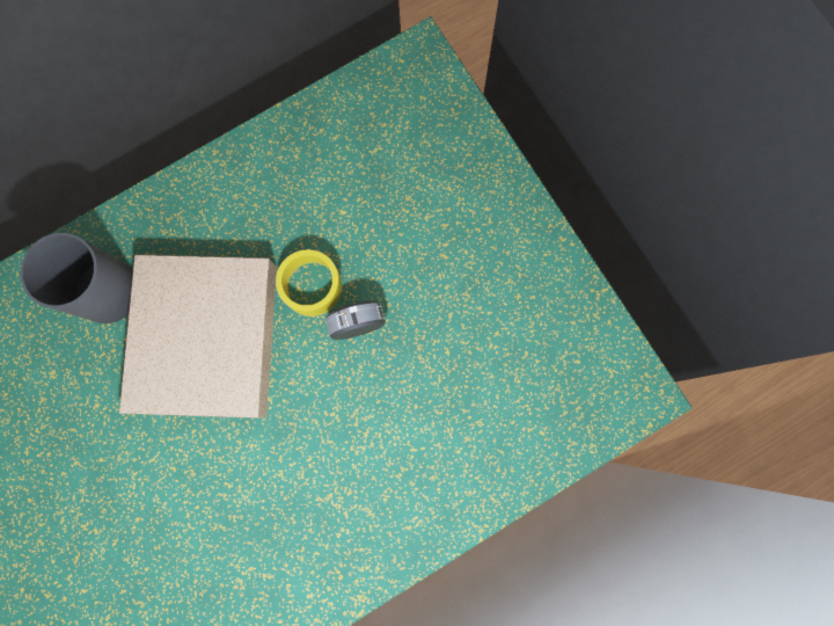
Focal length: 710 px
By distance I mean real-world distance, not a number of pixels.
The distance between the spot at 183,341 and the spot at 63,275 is 21.2 cm.
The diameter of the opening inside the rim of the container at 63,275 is 9.6 cm.
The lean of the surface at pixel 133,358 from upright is 90 degrees.
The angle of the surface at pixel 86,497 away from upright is 90 degrees.
